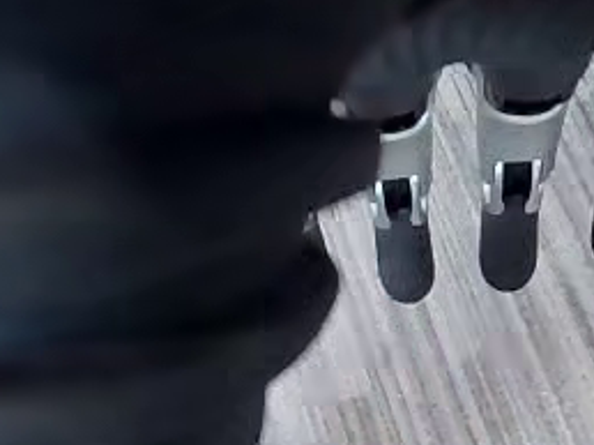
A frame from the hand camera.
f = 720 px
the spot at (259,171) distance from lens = 57 mm
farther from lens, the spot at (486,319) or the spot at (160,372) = The spot at (486,319)
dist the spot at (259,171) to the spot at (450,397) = 599 mm
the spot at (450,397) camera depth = 618 mm
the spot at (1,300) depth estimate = 53 mm
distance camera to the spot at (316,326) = 64 mm
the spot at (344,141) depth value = 63 mm
